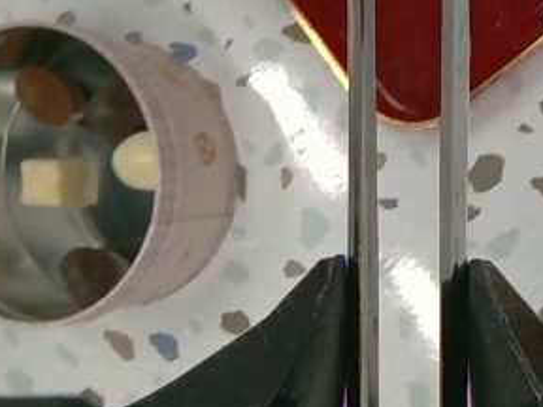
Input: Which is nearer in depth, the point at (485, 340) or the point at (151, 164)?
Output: point at (485, 340)
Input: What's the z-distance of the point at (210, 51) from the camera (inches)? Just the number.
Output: 14.9
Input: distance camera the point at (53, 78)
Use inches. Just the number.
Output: 15.1
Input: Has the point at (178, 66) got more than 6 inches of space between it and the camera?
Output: Yes.
